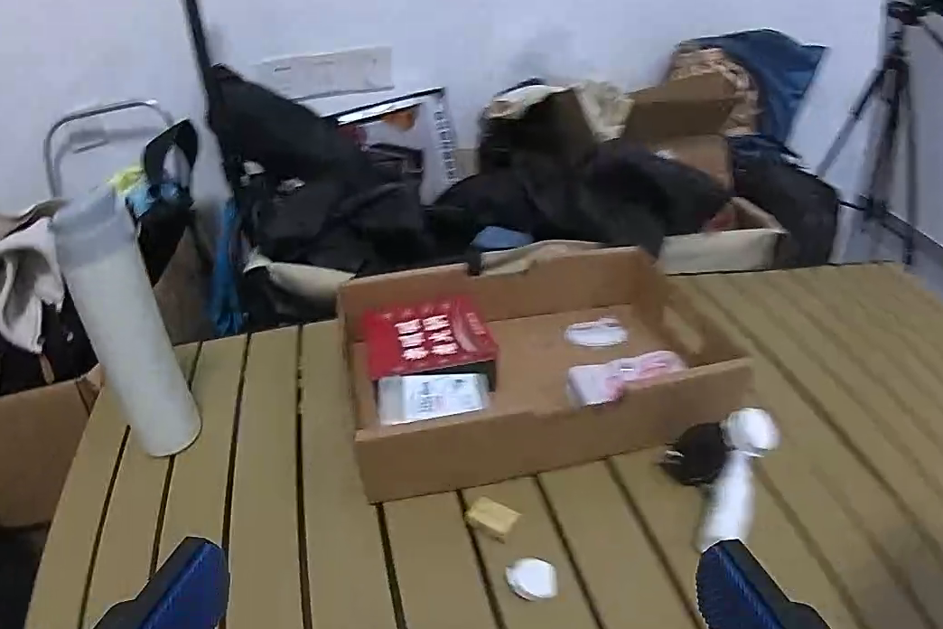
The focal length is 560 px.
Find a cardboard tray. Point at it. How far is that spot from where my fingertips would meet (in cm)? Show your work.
Where the fingertips would meet: at (458, 528), depth ≈ 13.1 cm
Cardboard tray: at (532, 428), depth ≈ 36.9 cm
Forward = object depth - fingertip depth = 36.9 - 13.1 = 23.8 cm
Right of the fingertips ≈ 4.9 cm
Down from the fingertips ≈ -0.5 cm
Distance = √(forward² + right² + down²) = √(23.8² + 4.9² + (-0.5)²) = 24.3 cm
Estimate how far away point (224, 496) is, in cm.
39.0
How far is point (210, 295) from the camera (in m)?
0.835
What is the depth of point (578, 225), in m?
0.653
